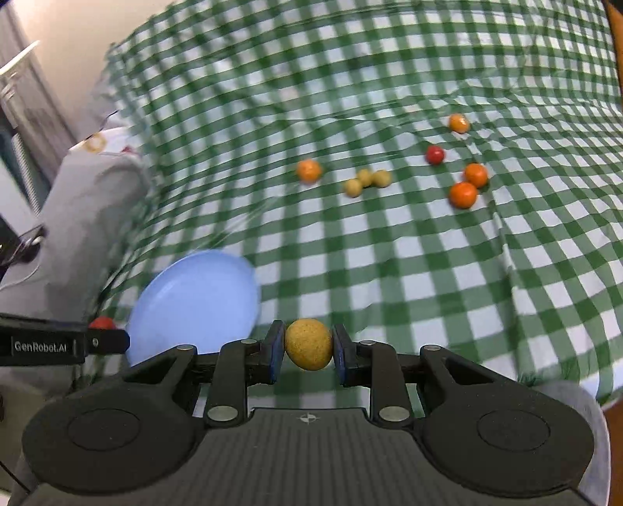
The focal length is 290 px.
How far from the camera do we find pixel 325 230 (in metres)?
0.385

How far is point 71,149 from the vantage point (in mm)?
506

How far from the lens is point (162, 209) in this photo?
54.9 centimetres

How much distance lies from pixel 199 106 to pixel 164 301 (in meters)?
0.452

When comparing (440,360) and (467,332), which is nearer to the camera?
(440,360)

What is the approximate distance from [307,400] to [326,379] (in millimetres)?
27

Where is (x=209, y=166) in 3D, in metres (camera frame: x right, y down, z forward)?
(-0.222, -0.209, 0.596)

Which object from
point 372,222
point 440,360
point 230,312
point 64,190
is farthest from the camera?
point 64,190

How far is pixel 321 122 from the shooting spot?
0.535m

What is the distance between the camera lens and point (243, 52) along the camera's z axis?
0.496 meters

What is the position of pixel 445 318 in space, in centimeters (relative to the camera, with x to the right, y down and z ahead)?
(13.3, 5.7, 26.0)

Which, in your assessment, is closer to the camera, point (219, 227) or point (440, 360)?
point (440, 360)

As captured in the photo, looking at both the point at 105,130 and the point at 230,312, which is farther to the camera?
the point at 105,130

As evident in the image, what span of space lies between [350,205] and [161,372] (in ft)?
1.173

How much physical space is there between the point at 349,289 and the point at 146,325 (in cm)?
27.0

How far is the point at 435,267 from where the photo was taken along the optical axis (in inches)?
11.82

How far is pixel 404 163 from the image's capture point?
1.403ft

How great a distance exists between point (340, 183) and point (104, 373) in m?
0.458

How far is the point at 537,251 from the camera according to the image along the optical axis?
0.874 feet

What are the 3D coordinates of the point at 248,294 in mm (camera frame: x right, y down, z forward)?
(-71, 40, 331)

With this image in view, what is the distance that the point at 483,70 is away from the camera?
18.05 inches

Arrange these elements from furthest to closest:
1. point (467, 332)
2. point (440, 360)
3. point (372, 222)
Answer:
1. point (372, 222)
2. point (467, 332)
3. point (440, 360)
